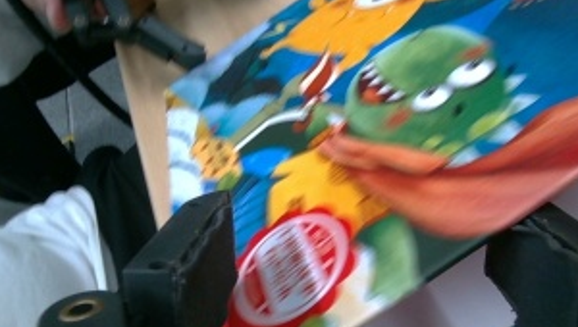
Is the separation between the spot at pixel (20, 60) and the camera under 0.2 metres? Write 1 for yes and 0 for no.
0
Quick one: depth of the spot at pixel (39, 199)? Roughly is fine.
Approximately 49 centimetres.
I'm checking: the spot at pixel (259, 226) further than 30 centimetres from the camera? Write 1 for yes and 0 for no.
0
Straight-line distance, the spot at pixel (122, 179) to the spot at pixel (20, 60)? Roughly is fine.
Approximately 13 centimetres.
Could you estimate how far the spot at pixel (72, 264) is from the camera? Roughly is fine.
Approximately 28 centimetres.
